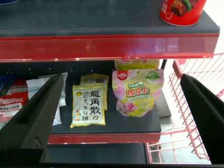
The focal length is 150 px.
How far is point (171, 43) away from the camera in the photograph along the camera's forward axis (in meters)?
0.259

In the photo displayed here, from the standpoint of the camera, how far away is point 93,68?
2.427ft

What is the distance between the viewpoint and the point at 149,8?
297 millimetres

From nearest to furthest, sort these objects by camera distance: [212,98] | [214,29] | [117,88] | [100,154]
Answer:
[212,98] < [214,29] < [117,88] < [100,154]

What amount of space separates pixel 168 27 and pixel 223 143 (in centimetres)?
22.1

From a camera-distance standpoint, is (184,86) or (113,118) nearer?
(184,86)

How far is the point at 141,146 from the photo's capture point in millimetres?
959

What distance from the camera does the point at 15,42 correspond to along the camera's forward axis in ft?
0.791

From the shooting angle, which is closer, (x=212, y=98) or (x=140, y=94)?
(x=212, y=98)

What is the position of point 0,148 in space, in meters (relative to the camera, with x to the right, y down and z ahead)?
(-0.046, 0.027, 0.062)

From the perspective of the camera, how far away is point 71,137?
0.591m

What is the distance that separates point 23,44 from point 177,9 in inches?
10.01

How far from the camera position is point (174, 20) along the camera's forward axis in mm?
257

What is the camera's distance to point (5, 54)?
0.810 ft

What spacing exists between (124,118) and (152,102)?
0.135 meters

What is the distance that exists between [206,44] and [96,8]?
0.213 metres

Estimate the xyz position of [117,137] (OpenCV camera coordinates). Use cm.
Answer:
(2.2, 21.7, 61.1)

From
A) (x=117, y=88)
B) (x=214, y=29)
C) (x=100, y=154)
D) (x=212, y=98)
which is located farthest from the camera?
(x=100, y=154)

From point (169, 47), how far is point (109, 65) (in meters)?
0.484

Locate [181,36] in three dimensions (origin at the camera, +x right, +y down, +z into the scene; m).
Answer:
(0.116, -0.080, 0.255)

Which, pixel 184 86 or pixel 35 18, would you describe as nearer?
pixel 184 86

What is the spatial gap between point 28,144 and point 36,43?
214mm

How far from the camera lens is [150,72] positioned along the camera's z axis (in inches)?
21.04
